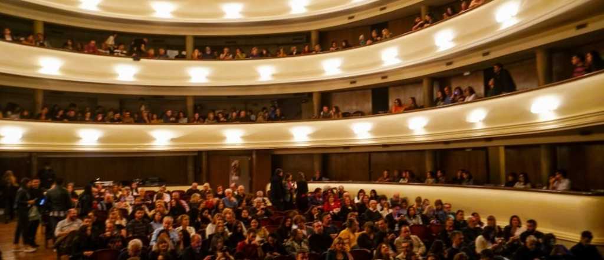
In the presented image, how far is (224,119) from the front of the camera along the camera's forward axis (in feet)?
68.3

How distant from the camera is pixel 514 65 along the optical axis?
597 inches

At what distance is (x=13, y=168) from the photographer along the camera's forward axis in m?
17.3

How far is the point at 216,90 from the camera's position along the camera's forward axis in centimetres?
2141

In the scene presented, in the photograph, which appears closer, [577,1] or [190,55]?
[577,1]

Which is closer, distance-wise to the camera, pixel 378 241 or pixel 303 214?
pixel 378 241

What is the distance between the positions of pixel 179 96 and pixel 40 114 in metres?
6.13

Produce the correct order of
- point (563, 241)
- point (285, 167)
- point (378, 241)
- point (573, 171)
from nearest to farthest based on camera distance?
1. point (378, 241)
2. point (563, 241)
3. point (573, 171)
4. point (285, 167)

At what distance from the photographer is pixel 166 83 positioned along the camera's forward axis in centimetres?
2045

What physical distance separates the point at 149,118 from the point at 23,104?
4691 mm

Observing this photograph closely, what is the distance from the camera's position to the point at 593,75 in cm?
995

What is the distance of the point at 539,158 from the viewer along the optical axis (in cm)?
1406

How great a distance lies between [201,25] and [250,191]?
760 centimetres

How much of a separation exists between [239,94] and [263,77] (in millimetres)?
1409

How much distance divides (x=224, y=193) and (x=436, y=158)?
25.4 ft

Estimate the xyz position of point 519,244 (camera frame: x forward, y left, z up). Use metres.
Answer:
(8.96, -3.96, -2.08)

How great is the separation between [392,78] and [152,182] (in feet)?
34.7

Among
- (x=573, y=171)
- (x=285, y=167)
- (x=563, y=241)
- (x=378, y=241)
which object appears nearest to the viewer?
(x=378, y=241)

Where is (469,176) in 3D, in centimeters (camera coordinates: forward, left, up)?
(1509, -513, -144)

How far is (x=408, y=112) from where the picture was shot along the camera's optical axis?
1659 centimetres

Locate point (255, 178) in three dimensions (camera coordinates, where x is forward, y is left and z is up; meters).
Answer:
(20.67, 1.95, -2.02)

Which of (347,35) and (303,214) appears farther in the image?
(347,35)

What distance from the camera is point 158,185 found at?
796 inches
